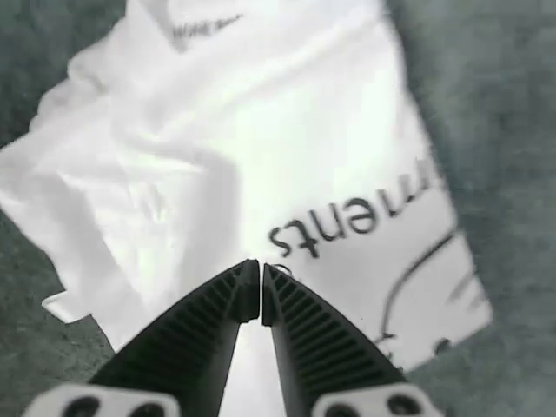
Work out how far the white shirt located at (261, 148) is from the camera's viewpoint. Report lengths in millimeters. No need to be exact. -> Somewhere near 162 mm.
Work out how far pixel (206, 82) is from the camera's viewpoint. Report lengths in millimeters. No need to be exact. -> Somewhere near 154 mm.
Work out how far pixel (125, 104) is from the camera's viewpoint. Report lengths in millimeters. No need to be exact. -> Somewhere near 154 mm.
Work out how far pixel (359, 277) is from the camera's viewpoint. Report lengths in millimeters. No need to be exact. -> Somewhere near 181 mm.
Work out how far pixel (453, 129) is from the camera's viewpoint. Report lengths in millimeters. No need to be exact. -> Somewhere near 165 mm.
